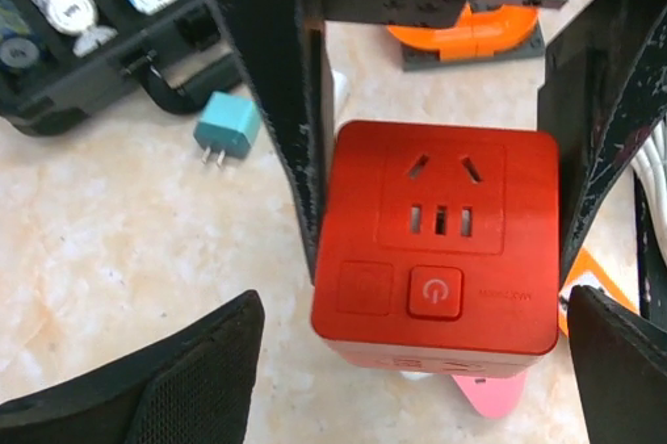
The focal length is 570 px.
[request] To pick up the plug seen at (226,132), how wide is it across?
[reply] Maybe 4.7 cm.
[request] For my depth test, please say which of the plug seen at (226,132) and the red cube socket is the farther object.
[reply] The plug is further.
